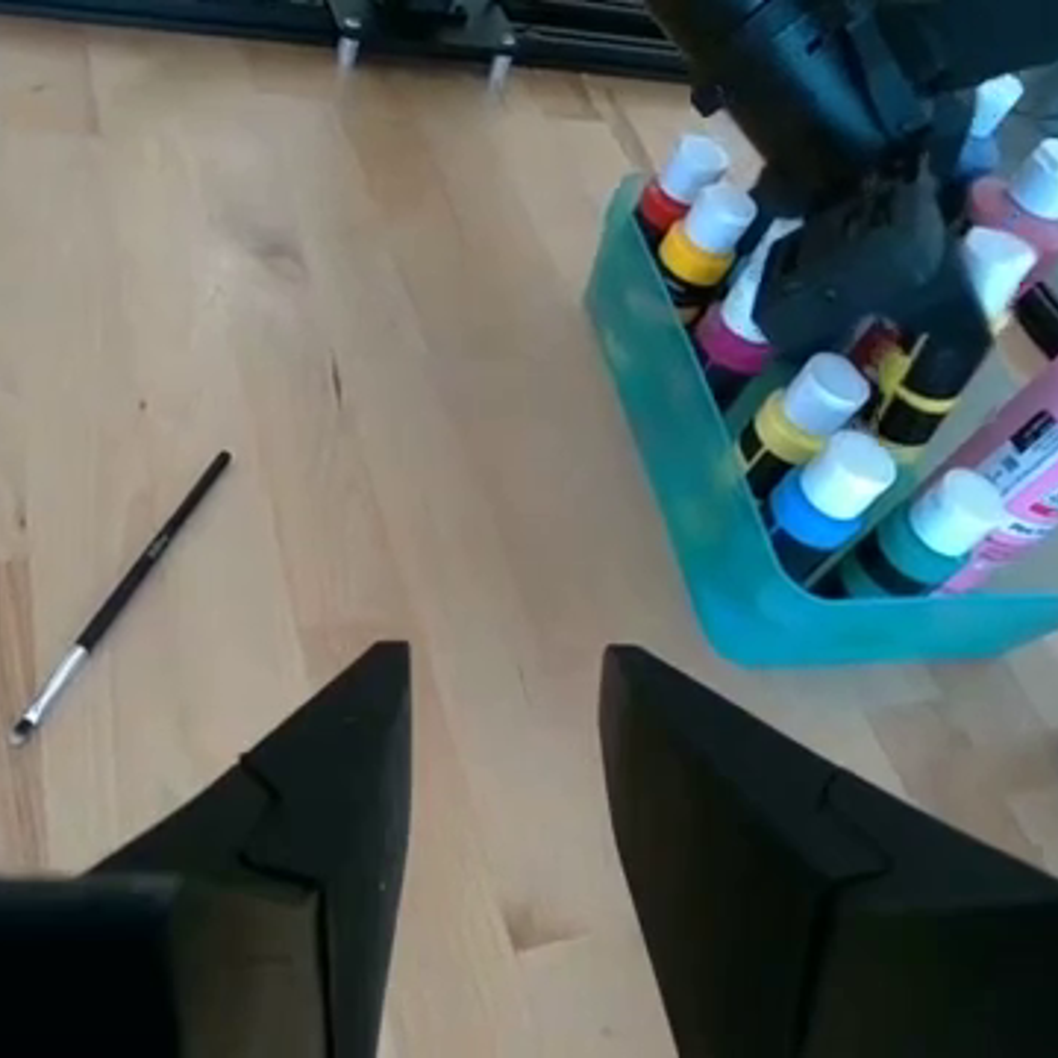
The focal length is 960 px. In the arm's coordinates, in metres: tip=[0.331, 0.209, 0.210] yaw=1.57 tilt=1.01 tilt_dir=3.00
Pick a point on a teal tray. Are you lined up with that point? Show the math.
Teal tray: at (774, 627)
Spot straight below the gripper: (299, 1018)
Error right in the picture: about 0.175 m
Error up in the picture: about 0.141 m
Picture right, in the arm's axes = (cos(yaw), sin(yaw)) = (cos(1.57), sin(1.57)) = (0.001, 1.000)
Picture up, in the arm's axes = (-sin(yaw), cos(yaw)) = (-1.000, 0.001)
Move = error right * picture right + error up * picture up = 0.175 * (0.001, 1.000) + 0.141 * (-1.000, 0.001) = (-0.141, 0.175) m
New position = tip + move = (0.331, 0.209) + (-0.141, 0.175) = (0.190, 0.384) m
Distance to move = sqrt((-0.141)^2 + 0.175^2) = 0.225 m
Lined up (within 0.02 m)? 0.225 >= 0.02, so no
